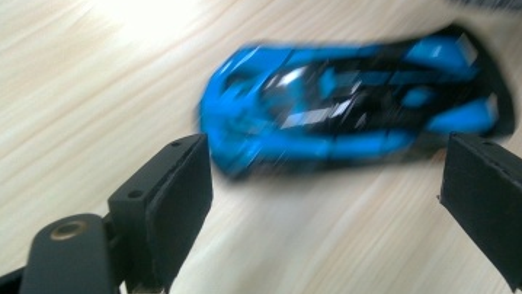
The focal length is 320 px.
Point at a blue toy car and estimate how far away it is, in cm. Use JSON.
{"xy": [342, 102], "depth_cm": 14.7}
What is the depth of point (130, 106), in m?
0.171
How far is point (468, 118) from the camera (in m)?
0.147
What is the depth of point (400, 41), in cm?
16.7
